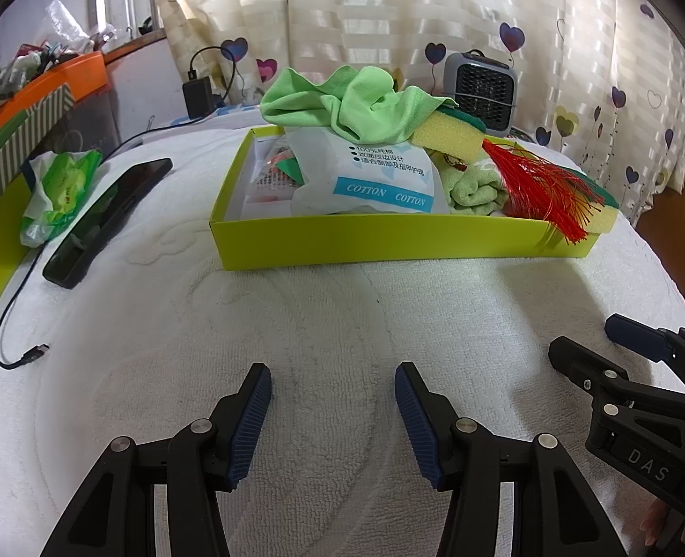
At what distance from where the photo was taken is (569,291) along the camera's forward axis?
15.7 centimetres

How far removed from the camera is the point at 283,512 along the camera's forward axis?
80 mm

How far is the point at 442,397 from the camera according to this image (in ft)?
0.289

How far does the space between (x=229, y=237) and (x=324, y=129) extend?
78 mm

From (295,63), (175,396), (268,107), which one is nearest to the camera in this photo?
(175,396)

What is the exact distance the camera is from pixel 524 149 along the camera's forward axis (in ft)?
0.790

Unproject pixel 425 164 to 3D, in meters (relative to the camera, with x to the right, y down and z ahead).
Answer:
(0.049, -0.067, 0.155)

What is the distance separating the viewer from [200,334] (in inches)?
5.15

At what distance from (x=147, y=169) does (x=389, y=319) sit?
274 millimetres

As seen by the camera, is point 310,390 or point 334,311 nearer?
point 310,390

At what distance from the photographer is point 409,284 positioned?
158mm

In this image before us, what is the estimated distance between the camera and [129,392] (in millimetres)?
105

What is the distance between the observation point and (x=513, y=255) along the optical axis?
17.1cm

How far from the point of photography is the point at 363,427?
105 mm

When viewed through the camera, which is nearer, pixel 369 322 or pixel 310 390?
pixel 310 390

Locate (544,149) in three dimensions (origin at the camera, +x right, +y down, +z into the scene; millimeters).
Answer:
(347, -227, 369)

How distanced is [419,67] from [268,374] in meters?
0.542

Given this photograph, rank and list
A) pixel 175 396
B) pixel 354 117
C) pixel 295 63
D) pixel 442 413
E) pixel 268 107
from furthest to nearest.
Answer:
1. pixel 295 63
2. pixel 268 107
3. pixel 354 117
4. pixel 175 396
5. pixel 442 413

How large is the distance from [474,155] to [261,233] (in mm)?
139

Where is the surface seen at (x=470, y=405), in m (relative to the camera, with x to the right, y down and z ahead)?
(0.058, 0.056, 0.111)

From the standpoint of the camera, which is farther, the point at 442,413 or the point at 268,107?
the point at 268,107

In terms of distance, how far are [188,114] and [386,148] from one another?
390 millimetres

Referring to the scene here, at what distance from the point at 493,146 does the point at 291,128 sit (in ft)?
0.509
